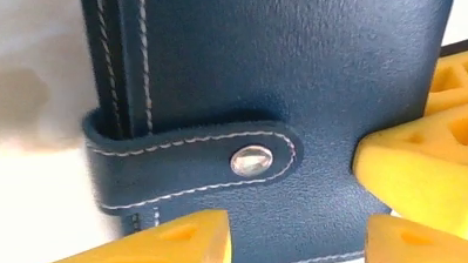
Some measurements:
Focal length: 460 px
[request] Give the straight-line distance between the card holder at <279, 51> and the tool tip. Report lengths in mm. No need to be exact.
[reply] From the end effector fingertips to the card holder at <279, 51> it is 38 millimetres.
